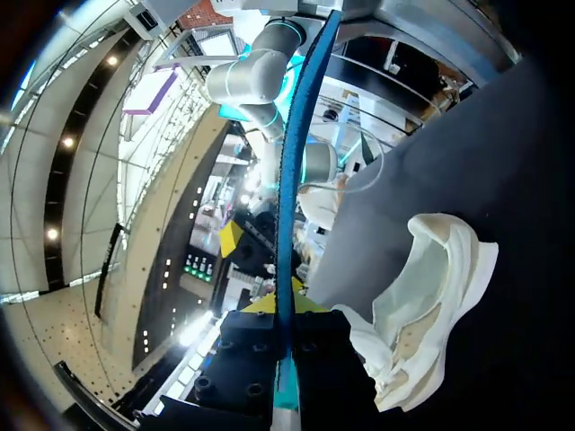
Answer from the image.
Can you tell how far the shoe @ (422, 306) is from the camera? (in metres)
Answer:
about 0.17 m
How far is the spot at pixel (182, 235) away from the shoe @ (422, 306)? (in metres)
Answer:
about 7.46 m
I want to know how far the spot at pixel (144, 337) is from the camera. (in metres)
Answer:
about 4.44 m
